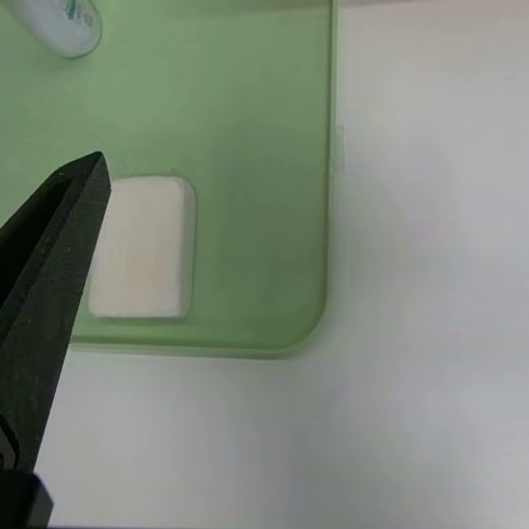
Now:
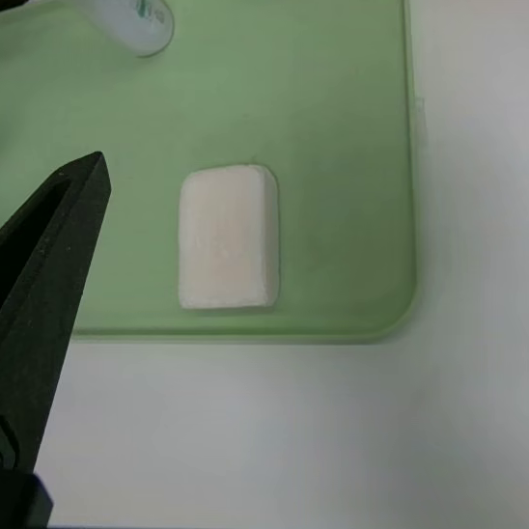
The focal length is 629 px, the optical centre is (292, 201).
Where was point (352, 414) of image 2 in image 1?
[255, 427]
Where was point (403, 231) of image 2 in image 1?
[315, 251]
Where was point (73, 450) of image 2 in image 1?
out of view
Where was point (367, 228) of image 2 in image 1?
[281, 246]
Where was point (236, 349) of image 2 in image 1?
[143, 359]
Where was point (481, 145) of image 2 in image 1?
[393, 175]
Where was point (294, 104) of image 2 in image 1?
[219, 121]
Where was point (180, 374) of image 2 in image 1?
[82, 382]
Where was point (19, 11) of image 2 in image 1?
out of view
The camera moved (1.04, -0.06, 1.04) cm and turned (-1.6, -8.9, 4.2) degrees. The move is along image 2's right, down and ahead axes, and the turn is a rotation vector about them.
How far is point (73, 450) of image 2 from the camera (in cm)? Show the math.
In image 1: out of view, so can't triangulate
Estimated depth ≈ 42.1 cm
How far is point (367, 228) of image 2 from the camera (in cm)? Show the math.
In image 1: (281, 246)
Lens distortion: small
With the camera's turn undone = (281, 246) rotated by (1.6, 8.9, -4.2) degrees = (382, 226)
Disparity in x = 382 − 367 = 15 px
Pixels from centre = 382 − 292 = 90 px
Depth = (focal length × move right − pixels from centre × move ahead) ÷ disparity = (629 × 1.04 − 90 × 1.04) ÷ 15 = (654.16 − 93.6) ÷ 15 = 560.56 ÷ 15 = 37.4 cm
